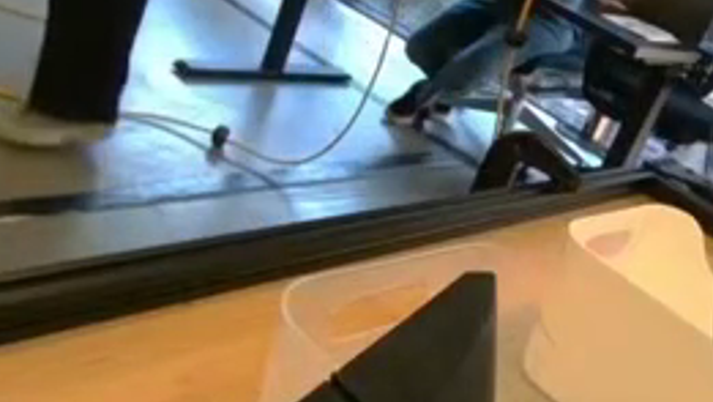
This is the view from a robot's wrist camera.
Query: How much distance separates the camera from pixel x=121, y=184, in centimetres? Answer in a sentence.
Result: From the lens, pixel x=121, y=184 is about 233.4 centimetres away.
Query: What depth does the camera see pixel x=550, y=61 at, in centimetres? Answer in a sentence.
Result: The camera is separated from pixel x=550, y=61 by 264.9 centimetres.
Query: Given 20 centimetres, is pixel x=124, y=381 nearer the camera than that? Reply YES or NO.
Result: NO
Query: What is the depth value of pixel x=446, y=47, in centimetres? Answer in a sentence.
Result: Along the camera's viewing axis, pixel x=446, y=47 is 297.1 centimetres out.
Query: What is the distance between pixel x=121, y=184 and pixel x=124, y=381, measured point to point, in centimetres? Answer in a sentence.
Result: Taking depth into account, pixel x=121, y=184 and pixel x=124, y=381 are 202.8 centimetres apart.
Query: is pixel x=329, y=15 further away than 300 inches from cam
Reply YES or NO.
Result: NO
